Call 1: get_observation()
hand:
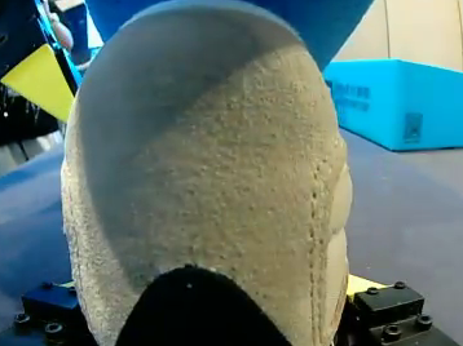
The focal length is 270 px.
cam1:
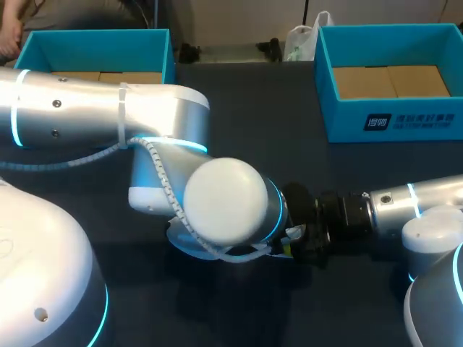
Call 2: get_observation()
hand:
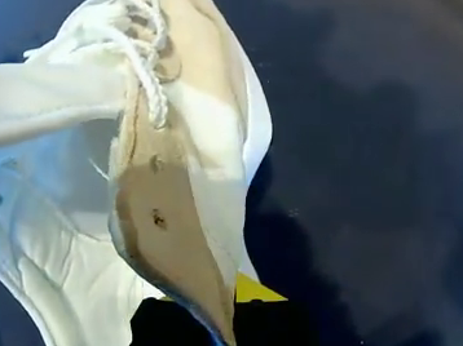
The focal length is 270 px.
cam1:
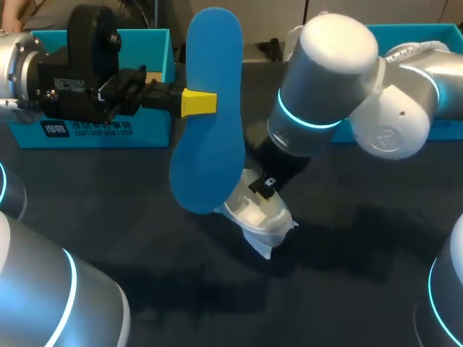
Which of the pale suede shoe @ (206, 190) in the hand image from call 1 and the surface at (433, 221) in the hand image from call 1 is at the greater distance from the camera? In terms of distance to the camera, between the pale suede shoe @ (206, 190) in the hand image from call 1 and the surface at (433, 221) in the hand image from call 1 the larger belongs to the surface at (433, 221) in the hand image from call 1.
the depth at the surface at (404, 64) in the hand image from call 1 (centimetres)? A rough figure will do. The distance from the camera to the surface at (404, 64) in the hand image from call 1 comes out to 32 cm.
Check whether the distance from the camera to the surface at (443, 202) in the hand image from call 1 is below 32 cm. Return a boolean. true
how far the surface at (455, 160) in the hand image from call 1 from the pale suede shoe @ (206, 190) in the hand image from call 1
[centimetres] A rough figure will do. The estimated distance from the pale suede shoe @ (206, 190) in the hand image from call 1 to the surface at (455, 160) in the hand image from call 1 is 44 cm.
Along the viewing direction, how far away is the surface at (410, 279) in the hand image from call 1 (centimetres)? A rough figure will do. In camera coordinates, the surface at (410, 279) in the hand image from call 1 has a depth of 13 cm.
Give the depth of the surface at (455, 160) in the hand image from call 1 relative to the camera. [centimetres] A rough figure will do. From the look of it, the surface at (455, 160) in the hand image from call 1 is 31 cm from the camera.
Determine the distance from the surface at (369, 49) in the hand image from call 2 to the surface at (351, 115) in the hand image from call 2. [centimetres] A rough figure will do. distance from the surface at (369, 49) in the hand image from call 2 to the surface at (351, 115) in the hand image from call 2 is roughly 10 cm
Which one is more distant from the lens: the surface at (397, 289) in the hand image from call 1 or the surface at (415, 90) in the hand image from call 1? Between the surface at (397, 289) in the hand image from call 1 and the surface at (415, 90) in the hand image from call 1, the more distant from the lens is the surface at (415, 90) in the hand image from call 1.
